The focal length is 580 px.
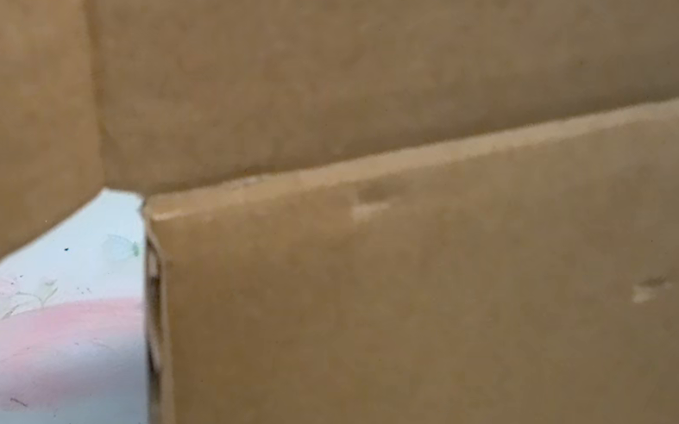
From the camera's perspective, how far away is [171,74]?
0.215 ft

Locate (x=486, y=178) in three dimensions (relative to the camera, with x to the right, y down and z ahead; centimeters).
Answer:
(1.8, -0.5, 9.0)

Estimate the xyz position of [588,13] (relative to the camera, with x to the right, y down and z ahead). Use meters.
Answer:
(0.032, -0.026, 0.091)

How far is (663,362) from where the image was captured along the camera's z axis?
0.150 meters

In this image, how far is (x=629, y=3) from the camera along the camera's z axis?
0.093 m

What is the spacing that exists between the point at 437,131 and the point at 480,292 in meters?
0.027

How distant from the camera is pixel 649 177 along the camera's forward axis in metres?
0.108

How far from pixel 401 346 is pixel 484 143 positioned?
0.113ft

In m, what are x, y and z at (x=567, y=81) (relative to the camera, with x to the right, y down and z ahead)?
(0.031, -0.018, 0.098)

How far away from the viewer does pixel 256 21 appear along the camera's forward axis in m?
0.068

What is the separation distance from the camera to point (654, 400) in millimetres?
159

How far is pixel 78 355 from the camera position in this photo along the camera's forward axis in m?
0.304

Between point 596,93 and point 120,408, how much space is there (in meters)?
0.255

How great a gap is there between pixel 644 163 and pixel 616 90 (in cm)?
1.1

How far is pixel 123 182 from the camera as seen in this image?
6.9 centimetres

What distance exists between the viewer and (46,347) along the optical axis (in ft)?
1.000
